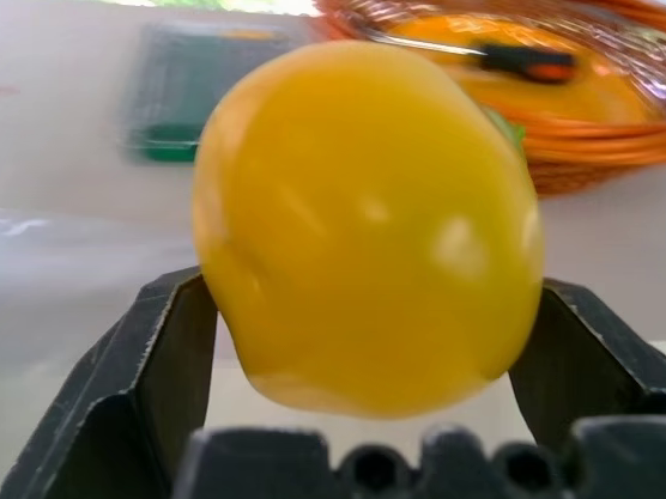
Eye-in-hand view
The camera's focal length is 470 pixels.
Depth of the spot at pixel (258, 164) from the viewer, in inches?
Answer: approximately 2.8 inches
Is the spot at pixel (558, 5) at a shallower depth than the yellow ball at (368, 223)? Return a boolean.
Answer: false
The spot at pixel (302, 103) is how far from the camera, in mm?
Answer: approximately 73 millimetres
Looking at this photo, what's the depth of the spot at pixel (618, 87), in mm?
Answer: approximately 343 millimetres
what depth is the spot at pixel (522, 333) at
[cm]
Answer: approximately 7.9 centimetres
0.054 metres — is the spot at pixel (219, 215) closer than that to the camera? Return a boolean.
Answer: false
